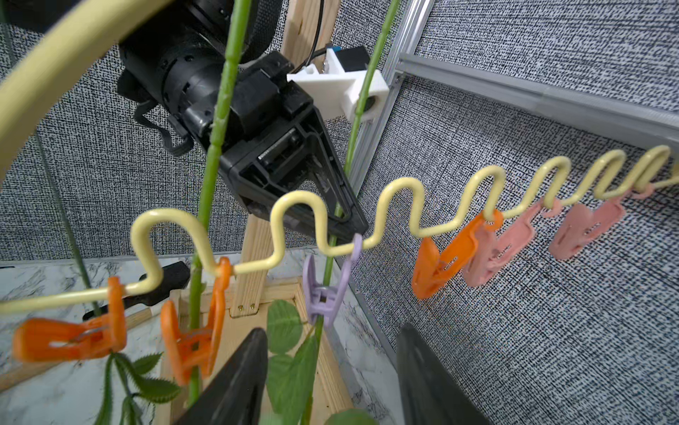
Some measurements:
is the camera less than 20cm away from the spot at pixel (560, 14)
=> No
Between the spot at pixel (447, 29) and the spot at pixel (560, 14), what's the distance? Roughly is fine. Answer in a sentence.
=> It comes to 17cm.
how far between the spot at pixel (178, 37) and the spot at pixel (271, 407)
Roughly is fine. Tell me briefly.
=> Somewhere around 30cm.
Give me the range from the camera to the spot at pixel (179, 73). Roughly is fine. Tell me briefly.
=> 15cm or so.
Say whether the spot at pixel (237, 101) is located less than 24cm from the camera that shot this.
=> Yes
